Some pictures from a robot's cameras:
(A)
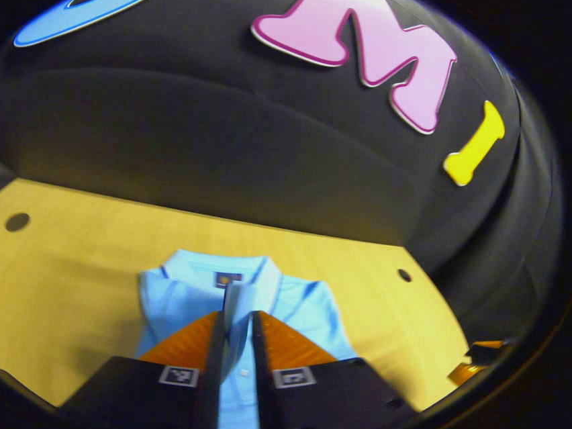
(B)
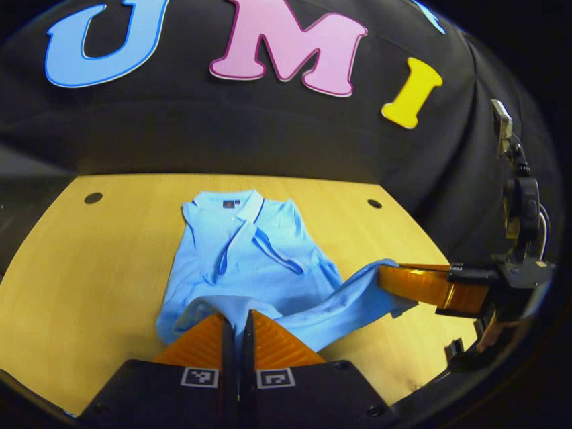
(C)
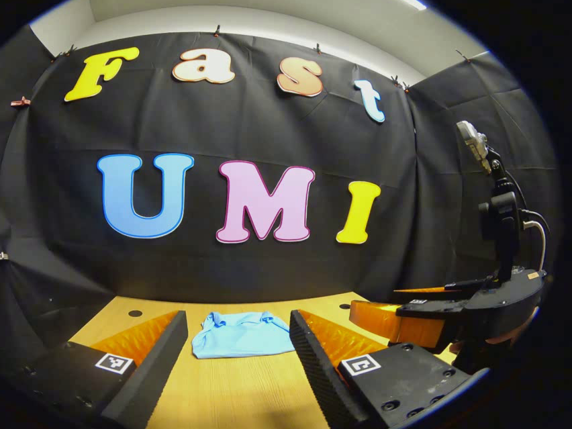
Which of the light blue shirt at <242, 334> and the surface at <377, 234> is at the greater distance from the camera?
The surface at <377, 234>.

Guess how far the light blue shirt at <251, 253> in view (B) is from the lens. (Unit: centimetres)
Approx. 37.3 centimeters.

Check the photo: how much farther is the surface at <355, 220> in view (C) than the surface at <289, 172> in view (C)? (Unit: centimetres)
Approx. 11.3 centimeters.

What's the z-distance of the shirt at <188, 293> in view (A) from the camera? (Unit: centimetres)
Approx. 21.1 centimeters.

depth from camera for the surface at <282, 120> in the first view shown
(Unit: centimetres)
Approx. 23.5 centimeters.

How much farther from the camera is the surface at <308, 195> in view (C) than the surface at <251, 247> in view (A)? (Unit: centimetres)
44.0 centimeters.

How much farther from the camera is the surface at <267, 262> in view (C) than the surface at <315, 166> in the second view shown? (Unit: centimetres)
14.1 centimeters.

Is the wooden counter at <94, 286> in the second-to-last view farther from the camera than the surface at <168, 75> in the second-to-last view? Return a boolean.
False

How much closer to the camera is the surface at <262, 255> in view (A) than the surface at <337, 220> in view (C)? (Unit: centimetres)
49.9 centimeters.

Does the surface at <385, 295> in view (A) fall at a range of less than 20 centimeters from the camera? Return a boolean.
False

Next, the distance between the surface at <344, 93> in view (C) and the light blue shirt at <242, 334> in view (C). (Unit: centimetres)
Approx. 111.2 centimeters.

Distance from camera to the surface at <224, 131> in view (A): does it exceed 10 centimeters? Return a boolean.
True

